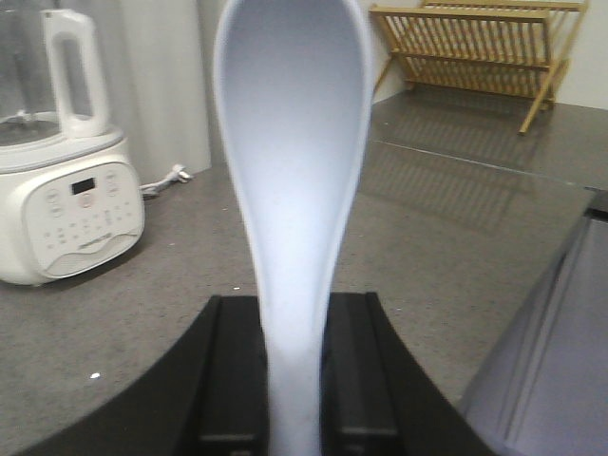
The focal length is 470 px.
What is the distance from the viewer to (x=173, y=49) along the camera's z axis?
835 millimetres

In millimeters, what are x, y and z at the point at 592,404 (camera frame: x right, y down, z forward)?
(622, 406, 980)

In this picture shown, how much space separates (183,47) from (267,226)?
0.812 metres

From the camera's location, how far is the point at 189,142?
91.5 cm

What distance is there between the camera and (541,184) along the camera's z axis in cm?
87.5

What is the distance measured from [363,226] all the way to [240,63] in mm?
655

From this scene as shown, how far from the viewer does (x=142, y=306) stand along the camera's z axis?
1.874 ft

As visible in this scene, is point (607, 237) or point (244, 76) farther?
point (607, 237)

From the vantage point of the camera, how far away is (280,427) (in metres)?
0.095

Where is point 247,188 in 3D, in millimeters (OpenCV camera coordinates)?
(-11, -5, 109)

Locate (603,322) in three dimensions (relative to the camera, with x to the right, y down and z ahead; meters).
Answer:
(0.604, 0.221, 0.919)

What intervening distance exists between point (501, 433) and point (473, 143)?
644 millimetres

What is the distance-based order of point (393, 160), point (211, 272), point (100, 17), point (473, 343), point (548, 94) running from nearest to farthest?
point (473, 343)
point (211, 272)
point (100, 17)
point (393, 160)
point (548, 94)

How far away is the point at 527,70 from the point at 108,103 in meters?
1.010

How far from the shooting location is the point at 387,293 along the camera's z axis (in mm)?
599

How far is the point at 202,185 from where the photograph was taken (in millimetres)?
883

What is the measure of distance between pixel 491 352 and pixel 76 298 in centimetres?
48.9

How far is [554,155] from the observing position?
3.280ft

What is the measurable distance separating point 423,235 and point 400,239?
40 mm

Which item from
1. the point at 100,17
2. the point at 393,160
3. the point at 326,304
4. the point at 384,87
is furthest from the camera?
the point at 384,87

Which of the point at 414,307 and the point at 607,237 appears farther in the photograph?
the point at 607,237

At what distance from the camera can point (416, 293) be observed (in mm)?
601

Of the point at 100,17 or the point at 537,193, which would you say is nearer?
the point at 100,17
